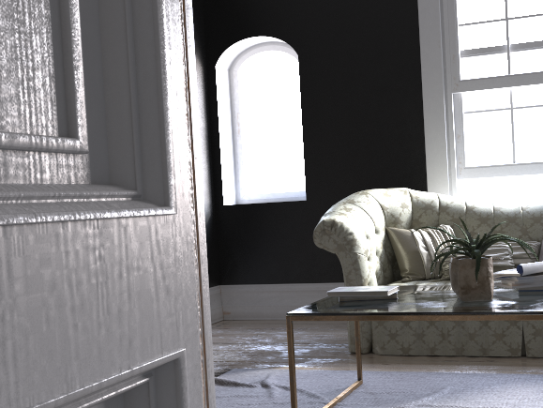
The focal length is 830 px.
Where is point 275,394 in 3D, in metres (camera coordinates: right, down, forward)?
(0.02, 1.05, 4.54)

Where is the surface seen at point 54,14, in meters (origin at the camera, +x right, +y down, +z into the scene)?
(-0.22, -0.19, 0.84)

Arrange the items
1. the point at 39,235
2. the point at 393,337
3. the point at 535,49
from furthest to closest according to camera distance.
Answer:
the point at 535,49 → the point at 393,337 → the point at 39,235

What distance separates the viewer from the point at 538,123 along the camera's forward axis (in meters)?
6.76

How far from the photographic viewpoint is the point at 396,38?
721cm

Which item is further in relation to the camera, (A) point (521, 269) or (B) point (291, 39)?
(B) point (291, 39)

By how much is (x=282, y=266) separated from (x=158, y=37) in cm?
675

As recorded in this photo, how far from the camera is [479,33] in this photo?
687 centimetres

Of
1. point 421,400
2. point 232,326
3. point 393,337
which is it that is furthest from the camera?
point 232,326

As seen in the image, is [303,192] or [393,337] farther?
[303,192]

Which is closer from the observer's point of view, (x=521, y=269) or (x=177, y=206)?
(x=177, y=206)

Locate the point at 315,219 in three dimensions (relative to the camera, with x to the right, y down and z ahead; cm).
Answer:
(40, 15, 752)

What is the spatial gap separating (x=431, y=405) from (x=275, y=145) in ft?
14.0

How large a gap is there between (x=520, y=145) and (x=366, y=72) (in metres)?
1.47

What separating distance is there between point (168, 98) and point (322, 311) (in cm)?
282

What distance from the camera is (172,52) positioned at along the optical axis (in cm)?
97

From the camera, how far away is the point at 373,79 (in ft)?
23.9

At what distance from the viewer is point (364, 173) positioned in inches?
289

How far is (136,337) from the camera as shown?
86 centimetres

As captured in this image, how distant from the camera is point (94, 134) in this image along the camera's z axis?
89 cm

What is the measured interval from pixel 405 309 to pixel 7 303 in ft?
10.1

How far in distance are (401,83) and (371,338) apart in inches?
99.3

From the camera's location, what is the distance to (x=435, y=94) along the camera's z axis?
6.96 metres
